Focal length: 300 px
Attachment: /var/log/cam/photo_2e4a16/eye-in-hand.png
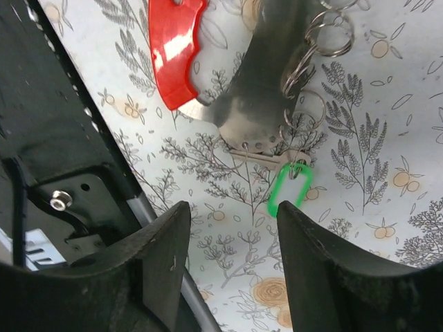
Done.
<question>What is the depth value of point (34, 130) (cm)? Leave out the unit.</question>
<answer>19.8</answer>
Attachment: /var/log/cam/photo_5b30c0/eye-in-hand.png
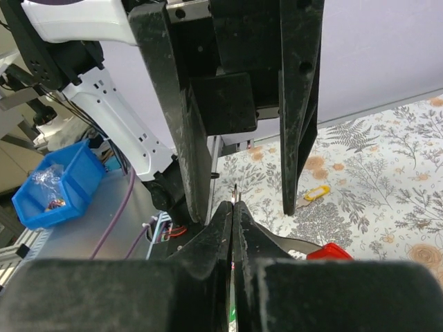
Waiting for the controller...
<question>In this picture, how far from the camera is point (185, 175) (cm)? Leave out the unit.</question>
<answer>17.4</answer>
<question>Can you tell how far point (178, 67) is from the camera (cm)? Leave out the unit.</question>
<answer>17.0</answer>
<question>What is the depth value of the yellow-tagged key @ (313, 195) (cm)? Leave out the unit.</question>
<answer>55.2</answer>
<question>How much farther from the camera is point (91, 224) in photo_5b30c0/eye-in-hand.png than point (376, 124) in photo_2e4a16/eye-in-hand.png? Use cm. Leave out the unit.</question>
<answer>58.5</answer>
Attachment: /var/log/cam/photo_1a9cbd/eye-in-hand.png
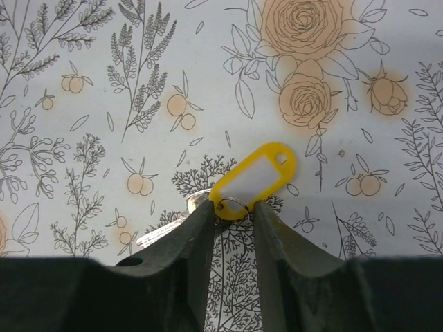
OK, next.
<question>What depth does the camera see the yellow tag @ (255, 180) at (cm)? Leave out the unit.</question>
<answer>15.3</answer>
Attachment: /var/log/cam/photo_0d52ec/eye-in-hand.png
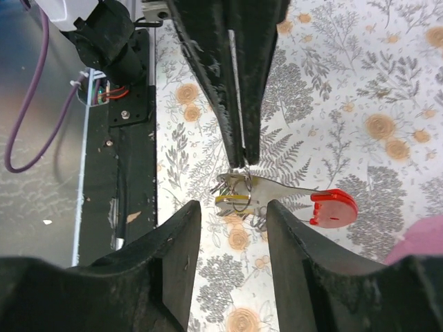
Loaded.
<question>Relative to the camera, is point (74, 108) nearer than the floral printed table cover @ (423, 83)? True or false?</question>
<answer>false</answer>
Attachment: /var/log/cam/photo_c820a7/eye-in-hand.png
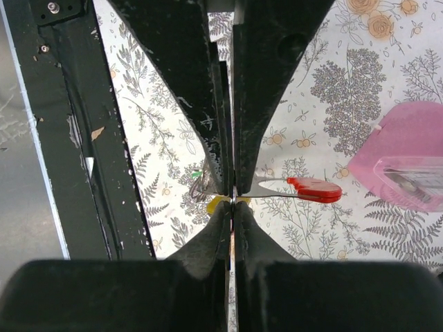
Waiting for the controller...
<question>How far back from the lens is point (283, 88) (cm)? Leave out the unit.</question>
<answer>8.9</answer>
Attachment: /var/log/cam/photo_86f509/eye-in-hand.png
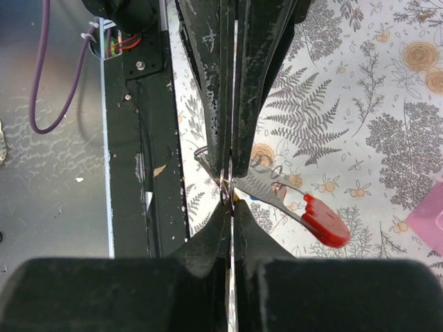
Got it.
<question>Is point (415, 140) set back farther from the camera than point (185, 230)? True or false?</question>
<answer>false</answer>
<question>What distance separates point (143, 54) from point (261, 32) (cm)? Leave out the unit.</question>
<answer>44.0</answer>
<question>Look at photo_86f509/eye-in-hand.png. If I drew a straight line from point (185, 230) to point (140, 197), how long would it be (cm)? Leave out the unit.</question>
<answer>8.6</answer>
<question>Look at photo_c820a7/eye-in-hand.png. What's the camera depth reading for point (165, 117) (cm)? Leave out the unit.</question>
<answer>40.1</answer>
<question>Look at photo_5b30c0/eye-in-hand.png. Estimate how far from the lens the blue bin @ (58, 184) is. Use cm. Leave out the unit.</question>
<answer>80.0</answer>
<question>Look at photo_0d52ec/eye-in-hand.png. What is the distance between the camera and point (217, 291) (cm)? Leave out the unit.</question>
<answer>38.8</answer>
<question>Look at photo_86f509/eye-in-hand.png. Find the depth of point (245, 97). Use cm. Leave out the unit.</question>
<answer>10.2</answer>
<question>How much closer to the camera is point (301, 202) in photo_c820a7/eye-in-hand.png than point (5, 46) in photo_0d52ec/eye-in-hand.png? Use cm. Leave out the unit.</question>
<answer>26.7</answer>
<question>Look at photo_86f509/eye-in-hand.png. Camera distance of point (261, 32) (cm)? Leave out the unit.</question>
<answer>9.3</answer>
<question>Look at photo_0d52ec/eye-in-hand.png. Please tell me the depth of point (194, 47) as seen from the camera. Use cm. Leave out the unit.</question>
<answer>12.0</answer>
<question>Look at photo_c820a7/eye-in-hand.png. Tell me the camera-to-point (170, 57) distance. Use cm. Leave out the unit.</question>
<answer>7.7</answer>
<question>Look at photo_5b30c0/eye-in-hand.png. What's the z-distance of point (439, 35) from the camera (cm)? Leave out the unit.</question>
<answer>66.0</answer>
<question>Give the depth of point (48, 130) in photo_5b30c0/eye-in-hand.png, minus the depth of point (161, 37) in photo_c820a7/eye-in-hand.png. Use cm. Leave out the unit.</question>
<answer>126.8</answer>
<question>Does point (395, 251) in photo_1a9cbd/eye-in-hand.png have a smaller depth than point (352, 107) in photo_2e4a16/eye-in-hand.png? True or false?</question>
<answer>true</answer>
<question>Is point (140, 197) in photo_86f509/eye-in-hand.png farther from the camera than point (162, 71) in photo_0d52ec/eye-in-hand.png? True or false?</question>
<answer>false</answer>
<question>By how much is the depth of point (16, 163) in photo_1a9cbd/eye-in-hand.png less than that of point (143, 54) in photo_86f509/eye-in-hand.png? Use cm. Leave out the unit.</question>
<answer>31.1</answer>
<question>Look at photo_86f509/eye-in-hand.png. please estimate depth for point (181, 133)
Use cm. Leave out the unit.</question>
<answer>45.2</answer>
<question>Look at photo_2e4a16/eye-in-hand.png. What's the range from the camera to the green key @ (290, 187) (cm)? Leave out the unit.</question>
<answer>20.3</answer>
